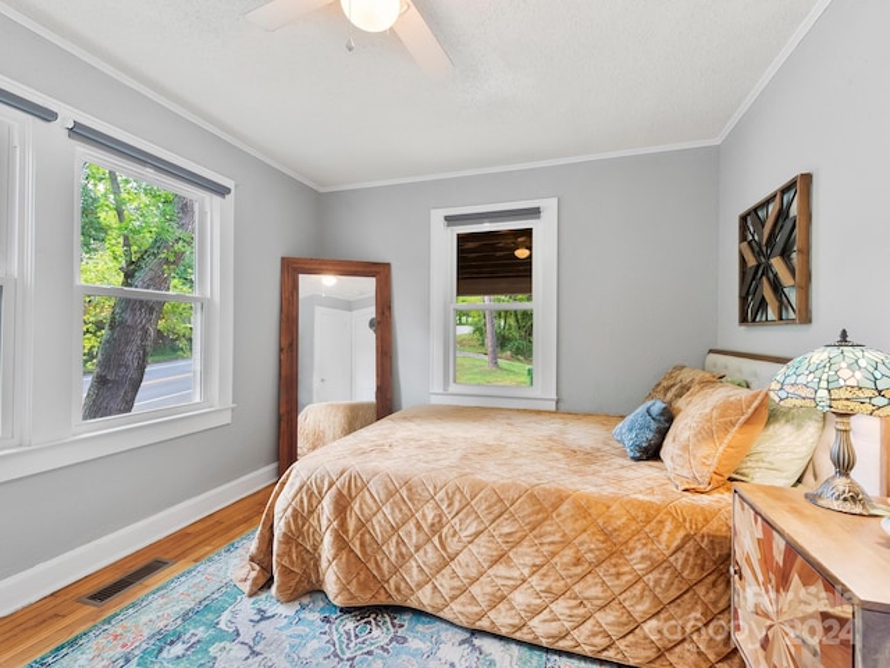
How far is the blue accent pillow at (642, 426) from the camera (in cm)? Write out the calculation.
Edge pixels: (623, 449), (671, 411)
Real size ≈ 28.8 cm
Apparent size = √((671 - 623)² + (449 - 411)²) = 61 px
Focal length ≈ 420 px
Distance from the camera = focal length × real size / apparent size = 420 × 28.8 / 61 = 198.3 cm
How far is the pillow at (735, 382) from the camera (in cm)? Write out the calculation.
Edge pixels: (721, 379), (750, 384)
Real size ≈ 15.3 cm
Apparent size = √((750 - 721)² + (384 - 379)²) = 29 px
Distance from the camera = focal length × real size / apparent size = 420 × 15.3 / 29 = 221.6 cm
